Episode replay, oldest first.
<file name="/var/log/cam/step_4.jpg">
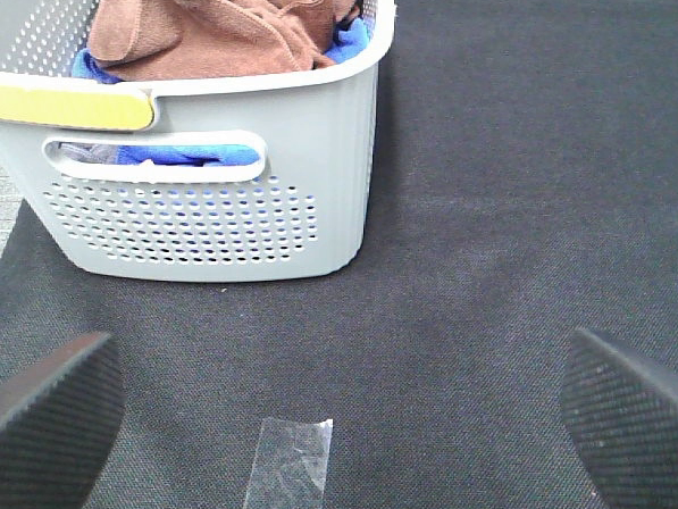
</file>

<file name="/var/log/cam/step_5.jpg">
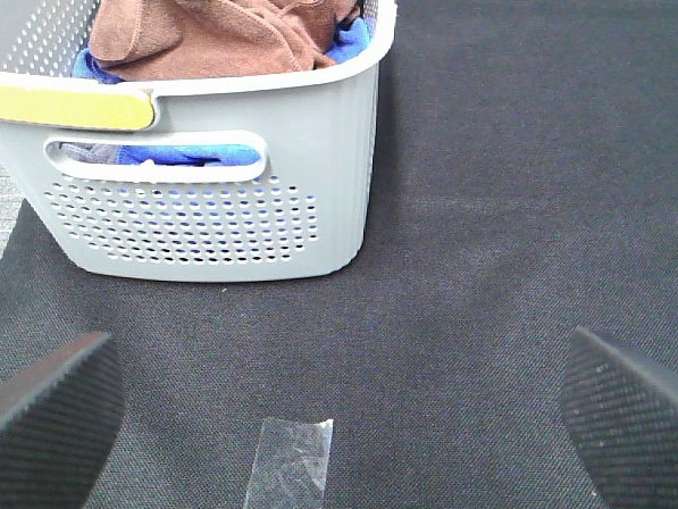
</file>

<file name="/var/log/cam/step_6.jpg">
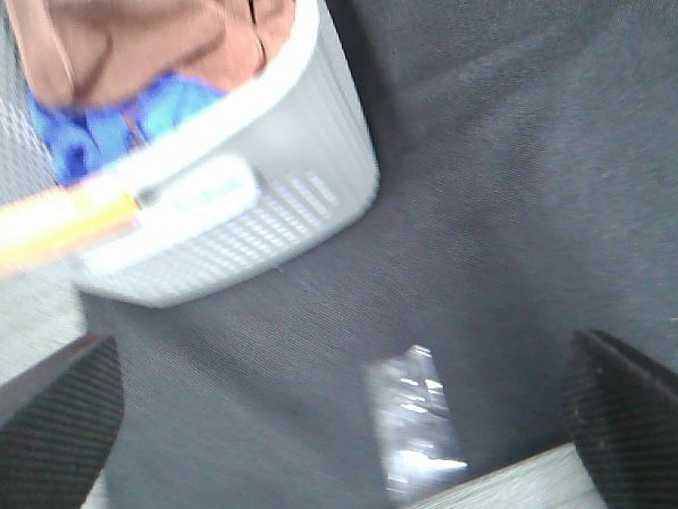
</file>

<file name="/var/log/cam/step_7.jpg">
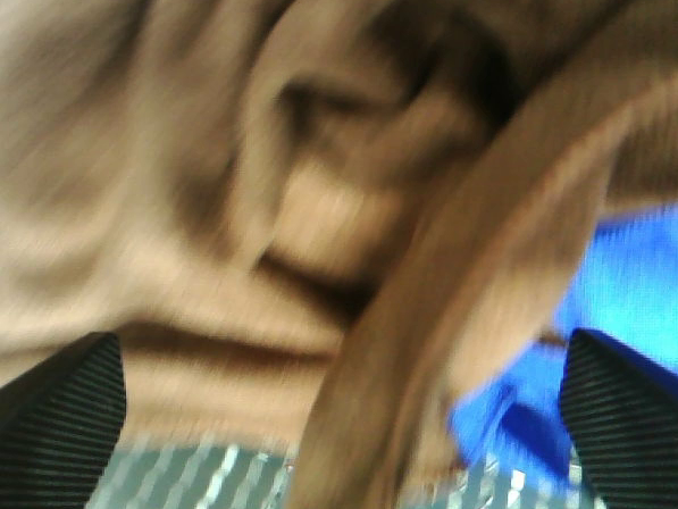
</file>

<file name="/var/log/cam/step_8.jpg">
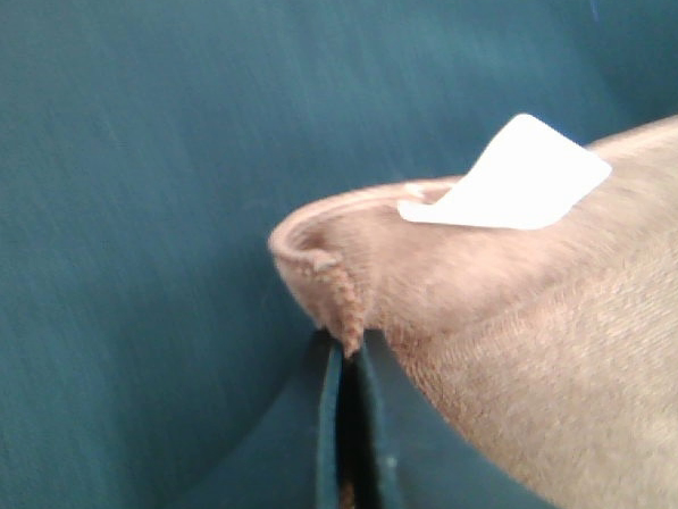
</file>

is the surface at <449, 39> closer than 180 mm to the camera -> no
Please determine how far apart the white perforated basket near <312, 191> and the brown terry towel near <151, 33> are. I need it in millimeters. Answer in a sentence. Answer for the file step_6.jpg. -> The vector from the white perforated basket near <312, 191> to the brown terry towel near <151, 33> has a length of 198 mm.
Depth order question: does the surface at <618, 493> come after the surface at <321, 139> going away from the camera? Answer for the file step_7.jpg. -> no
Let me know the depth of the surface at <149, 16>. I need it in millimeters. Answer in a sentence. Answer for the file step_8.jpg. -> The surface at <149, 16> sits 310 mm from the camera.
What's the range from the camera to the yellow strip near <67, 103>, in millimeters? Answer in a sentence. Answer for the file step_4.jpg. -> In camera coordinates, the yellow strip near <67, 103> has a depth of 276 mm.
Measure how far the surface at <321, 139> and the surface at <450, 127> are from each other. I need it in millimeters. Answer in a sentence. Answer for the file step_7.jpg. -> The segment joining the surface at <321, 139> and the surface at <450, 127> has a length of 35 mm.
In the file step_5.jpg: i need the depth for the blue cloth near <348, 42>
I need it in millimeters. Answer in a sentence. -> Measured from the camera, the blue cloth near <348, 42> is 541 mm away.
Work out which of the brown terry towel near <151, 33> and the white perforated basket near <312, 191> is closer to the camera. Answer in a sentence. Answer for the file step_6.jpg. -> The nearer to the camera, of the brown terry towel near <151, 33> and the white perforated basket near <312, 191>, is the white perforated basket.
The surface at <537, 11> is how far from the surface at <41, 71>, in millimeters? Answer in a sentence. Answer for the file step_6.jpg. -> In the real scene, the surface at <41, 71> and the surface at <537, 11> are separated by 394 mm, point to point.
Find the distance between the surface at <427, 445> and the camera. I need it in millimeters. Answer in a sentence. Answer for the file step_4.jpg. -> From where the picture was taken, the surface at <427, 445> is about 356 mm away.
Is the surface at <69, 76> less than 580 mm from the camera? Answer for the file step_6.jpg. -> yes
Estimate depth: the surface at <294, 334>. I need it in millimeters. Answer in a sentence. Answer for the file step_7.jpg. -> The surface at <294, 334> has a depth from the camera of 196 mm.
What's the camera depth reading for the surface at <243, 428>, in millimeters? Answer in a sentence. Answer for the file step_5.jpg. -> The depth of the surface at <243, 428> is 365 mm.
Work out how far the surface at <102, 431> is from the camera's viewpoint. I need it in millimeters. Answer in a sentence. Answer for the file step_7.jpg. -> Seen from the camera, the surface at <102, 431> lies at a depth of 113 mm.
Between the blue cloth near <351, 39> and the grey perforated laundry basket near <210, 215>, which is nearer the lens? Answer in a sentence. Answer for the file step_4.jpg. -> When the grey perforated laundry basket near <210, 215> and the blue cloth near <351, 39> are compared by distance to the camera, the closer is the grey perforated laundry basket.
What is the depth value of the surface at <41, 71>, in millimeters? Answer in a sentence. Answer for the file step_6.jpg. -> The distance between the camera and the surface at <41, 71> comes out to 442 mm.
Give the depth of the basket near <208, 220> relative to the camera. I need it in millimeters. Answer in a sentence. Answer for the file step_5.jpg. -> Relative to the camera, the basket near <208, 220> sits at a depth of 361 mm.
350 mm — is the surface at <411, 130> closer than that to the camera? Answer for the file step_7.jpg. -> yes
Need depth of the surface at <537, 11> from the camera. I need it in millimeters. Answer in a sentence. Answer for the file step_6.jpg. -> The surface at <537, 11> has a depth from the camera of 434 mm.
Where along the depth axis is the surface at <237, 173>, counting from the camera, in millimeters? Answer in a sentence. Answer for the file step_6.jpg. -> The distance between the camera and the surface at <237, 173> comes out to 297 mm.
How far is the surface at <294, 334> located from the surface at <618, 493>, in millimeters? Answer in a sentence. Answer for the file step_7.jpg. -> As the crow flies, the surface at <294, 334> to the surface at <618, 493> is 114 mm.
